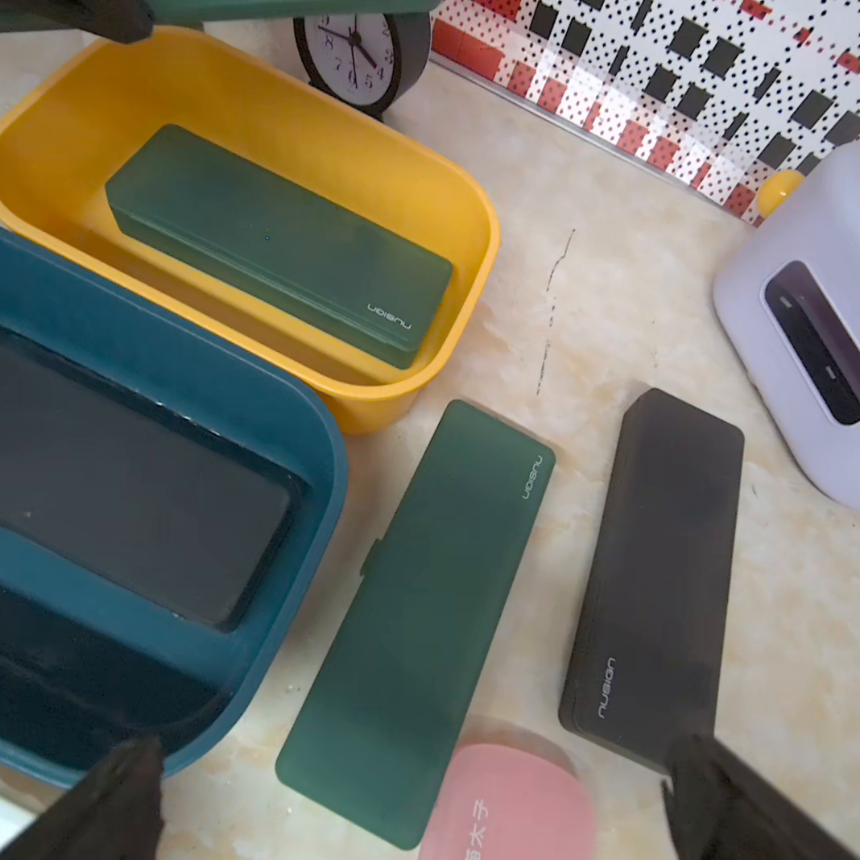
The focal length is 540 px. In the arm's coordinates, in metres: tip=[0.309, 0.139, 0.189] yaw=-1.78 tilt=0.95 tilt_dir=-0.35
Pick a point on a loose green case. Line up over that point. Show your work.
Loose green case: pixel (416, 618)
Going straight down, the gripper lands at: (340, 776)
Gap right in the image ~ 0.032 m
Gap up in the image ~ 0.064 m
Image right, in the arm's axes = (cos(yaw), sin(yaw)) = (cos(-1.78), sin(-1.78)) = (-0.208, -0.978)
Image up, in the arm's axes = (-sin(yaw), cos(yaw)) = (0.978, -0.208)
Move = gap right * image right + gap up * image up = 0.032 * (-0.208, -0.978) + 0.064 * (0.978, -0.208) = (0.056, -0.045) m
Target = tip + move = (0.309, 0.139) + (0.056, -0.045) = (0.365, 0.094) m
Length of the move = sqrt(0.056**2 + (-0.045)**2) = 0.072 m
Lined up before moving (within 0.02 m)? 0.072 >= 0.02, so no
